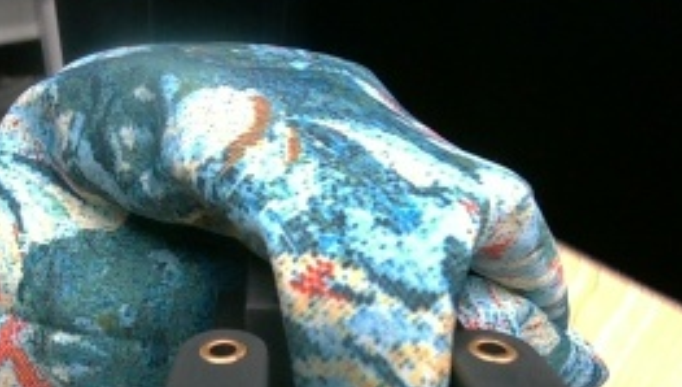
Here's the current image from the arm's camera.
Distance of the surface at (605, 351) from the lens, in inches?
13.3 inches
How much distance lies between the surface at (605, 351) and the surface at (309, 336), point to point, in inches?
12.4 inches
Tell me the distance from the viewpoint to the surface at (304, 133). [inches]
3.4 inches
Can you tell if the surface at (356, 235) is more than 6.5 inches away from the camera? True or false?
false
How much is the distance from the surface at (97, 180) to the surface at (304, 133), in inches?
1.6 inches
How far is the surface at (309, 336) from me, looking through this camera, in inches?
2.9 inches
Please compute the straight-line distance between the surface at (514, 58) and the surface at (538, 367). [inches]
43.1 inches
